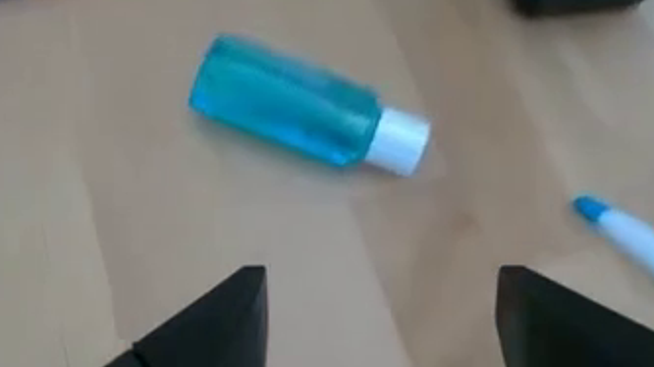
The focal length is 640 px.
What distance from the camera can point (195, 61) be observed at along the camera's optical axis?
0.852 feet

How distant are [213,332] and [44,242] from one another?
0.163 meters

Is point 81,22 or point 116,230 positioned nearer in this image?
point 116,230

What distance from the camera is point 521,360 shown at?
9.5cm

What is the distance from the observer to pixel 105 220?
0.740 ft

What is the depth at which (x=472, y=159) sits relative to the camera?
0.268m

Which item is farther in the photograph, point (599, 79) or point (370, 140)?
point (599, 79)

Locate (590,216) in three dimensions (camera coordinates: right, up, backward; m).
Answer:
(0.110, -0.014, -0.265)

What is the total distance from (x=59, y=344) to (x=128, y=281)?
2.9 centimetres

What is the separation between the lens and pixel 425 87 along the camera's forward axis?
0.913 feet

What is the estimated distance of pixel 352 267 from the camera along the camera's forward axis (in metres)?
0.237

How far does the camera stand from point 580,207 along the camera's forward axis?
0.266 m

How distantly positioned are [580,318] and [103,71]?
21.5 centimetres

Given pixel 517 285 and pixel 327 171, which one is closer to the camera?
pixel 517 285

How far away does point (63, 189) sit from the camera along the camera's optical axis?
0.745 feet

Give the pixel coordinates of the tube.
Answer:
[305,106]

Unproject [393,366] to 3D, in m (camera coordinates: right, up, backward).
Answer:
(0.024, -0.065, -0.225)

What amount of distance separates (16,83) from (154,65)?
0.168 feet
